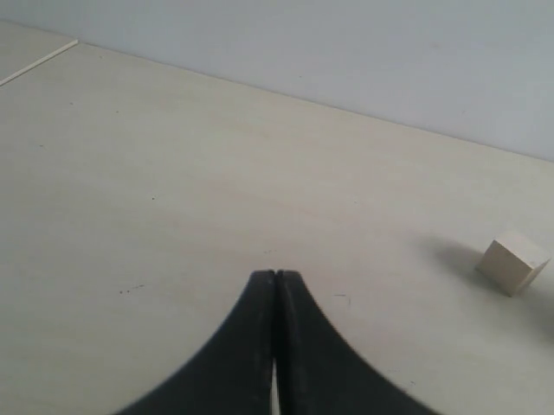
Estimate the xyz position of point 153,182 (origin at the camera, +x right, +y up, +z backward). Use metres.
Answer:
(-0.124, 0.006, -0.435)

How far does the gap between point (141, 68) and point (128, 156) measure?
24.5 cm

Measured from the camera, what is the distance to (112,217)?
38.4cm

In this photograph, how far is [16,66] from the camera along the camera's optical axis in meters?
0.58

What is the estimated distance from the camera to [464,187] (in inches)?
21.61

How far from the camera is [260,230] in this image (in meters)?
0.41

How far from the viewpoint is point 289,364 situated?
7.6 centimetres

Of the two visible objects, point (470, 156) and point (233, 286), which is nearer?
point (233, 286)

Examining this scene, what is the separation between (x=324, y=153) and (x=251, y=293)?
0.46 meters

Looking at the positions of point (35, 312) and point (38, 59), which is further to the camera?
point (38, 59)

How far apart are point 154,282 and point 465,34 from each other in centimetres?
50.9

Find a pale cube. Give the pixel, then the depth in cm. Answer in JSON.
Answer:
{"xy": [515, 262], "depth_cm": 39.2}

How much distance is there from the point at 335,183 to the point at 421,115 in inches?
9.69

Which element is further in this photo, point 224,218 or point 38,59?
point 38,59

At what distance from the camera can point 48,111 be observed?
0.51m

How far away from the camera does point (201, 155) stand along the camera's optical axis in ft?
1.61

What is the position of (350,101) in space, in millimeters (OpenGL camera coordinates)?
(116, 135, -663)

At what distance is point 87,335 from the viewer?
291 mm
